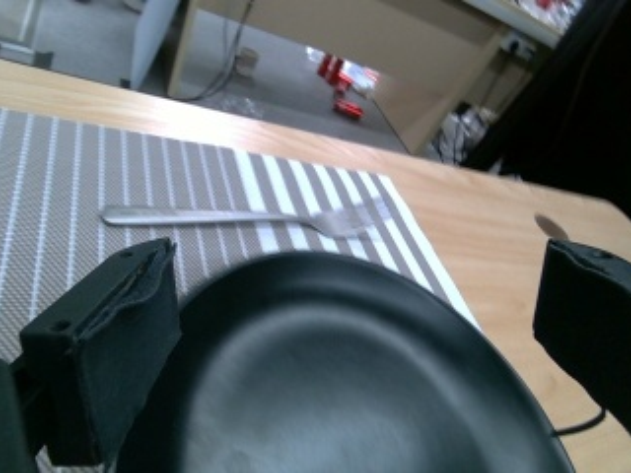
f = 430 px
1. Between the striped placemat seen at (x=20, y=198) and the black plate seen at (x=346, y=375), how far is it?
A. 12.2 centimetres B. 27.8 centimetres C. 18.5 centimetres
C.
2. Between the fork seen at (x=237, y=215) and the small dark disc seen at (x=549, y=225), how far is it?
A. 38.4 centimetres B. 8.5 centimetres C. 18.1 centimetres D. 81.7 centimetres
A.
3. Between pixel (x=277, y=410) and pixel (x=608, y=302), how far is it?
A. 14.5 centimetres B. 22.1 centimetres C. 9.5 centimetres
A.
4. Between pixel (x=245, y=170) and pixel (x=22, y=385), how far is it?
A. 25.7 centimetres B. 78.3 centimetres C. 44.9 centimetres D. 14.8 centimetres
A.
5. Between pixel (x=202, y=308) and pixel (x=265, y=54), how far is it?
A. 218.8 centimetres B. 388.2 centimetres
A.
